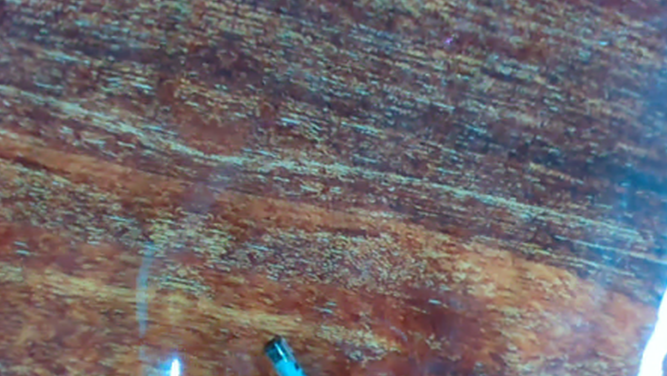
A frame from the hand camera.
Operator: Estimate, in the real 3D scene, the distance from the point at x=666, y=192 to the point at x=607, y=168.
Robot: 2.9 cm
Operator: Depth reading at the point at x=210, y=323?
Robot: 27.4 cm
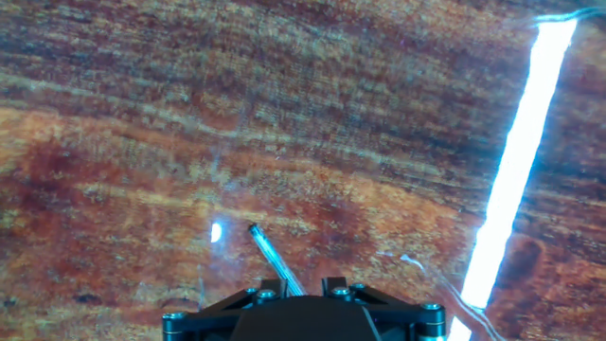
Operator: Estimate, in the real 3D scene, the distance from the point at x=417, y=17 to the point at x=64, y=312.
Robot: 36.6 cm
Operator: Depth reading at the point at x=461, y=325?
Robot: 40.0 cm
